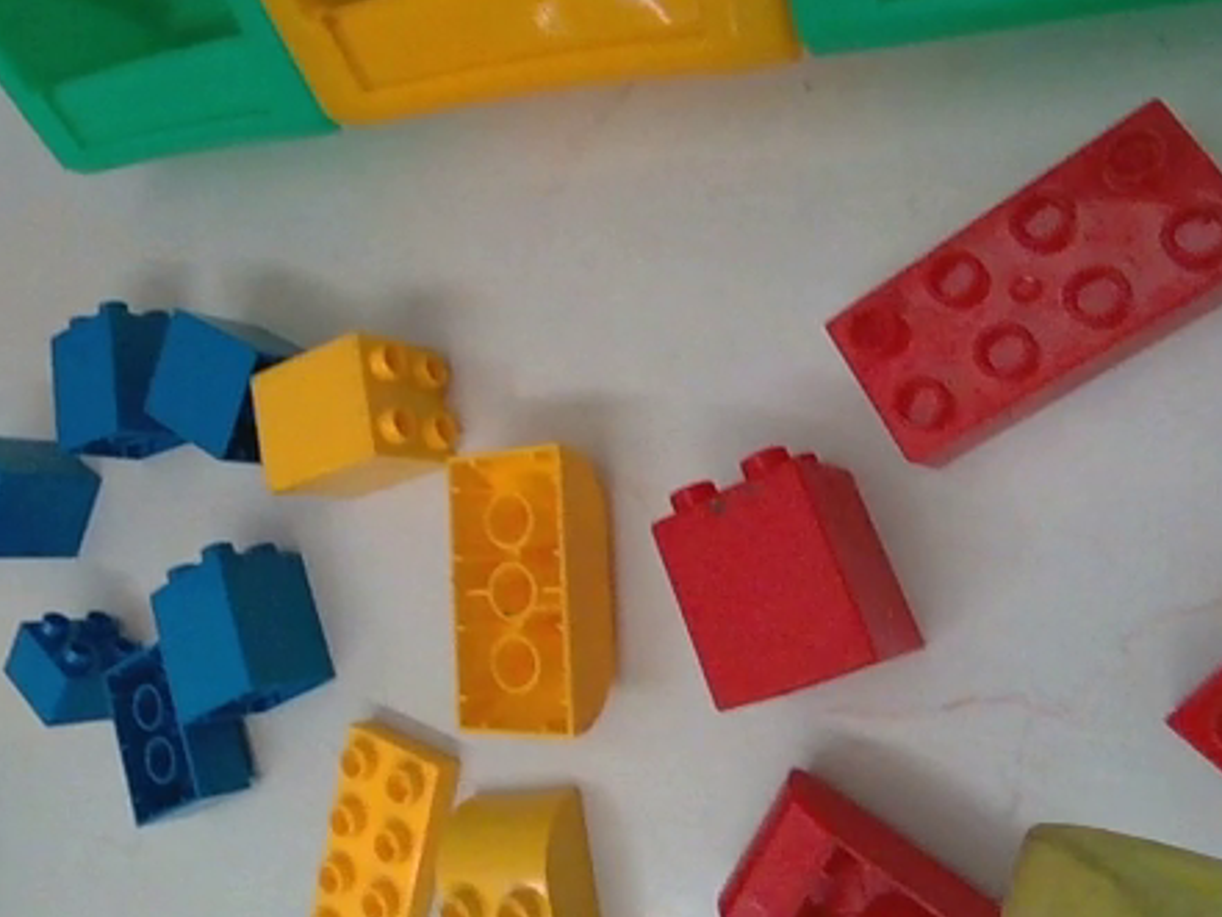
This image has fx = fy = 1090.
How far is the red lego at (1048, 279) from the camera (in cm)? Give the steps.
Actual size ≈ 3.2 cm
Opposite edges: (1003, 207), (1103, 367)
Apparent size = sqrt((1103 - 1003)^2 + (367 - 207)^2) = 189 px
Distance = focal length * actual size / apparent size = 1090 * 3.2 / 189 = 18.5 cm
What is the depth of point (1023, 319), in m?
0.185
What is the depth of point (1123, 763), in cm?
18.8
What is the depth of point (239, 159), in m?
0.342
